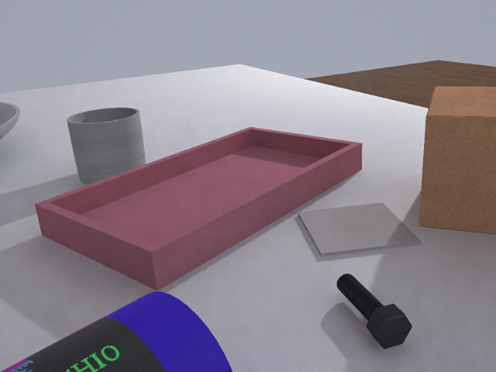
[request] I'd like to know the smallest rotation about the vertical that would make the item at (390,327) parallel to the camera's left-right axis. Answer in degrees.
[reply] 72
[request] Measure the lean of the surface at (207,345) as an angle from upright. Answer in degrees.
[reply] 48
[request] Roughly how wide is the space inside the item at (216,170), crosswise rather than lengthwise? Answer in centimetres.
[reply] 8.6
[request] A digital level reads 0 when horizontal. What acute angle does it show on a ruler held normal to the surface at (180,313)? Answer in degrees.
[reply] 74
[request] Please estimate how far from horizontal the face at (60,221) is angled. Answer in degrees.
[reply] 90
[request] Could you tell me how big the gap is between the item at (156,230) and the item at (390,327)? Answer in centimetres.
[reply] 6.4
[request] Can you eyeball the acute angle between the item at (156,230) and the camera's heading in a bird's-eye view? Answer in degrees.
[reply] 41
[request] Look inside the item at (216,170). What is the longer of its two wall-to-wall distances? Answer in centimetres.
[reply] 16.8
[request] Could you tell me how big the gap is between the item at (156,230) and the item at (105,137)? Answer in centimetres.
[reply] 2.7
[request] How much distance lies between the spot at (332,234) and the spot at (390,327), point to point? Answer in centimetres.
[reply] 8.4
